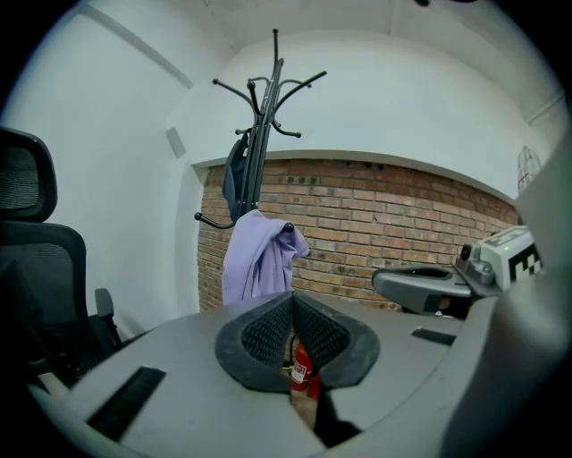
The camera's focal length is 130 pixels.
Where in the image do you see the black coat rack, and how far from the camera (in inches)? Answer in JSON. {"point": [263, 126], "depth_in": 13.2}
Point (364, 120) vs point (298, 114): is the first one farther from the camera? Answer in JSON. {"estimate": false}
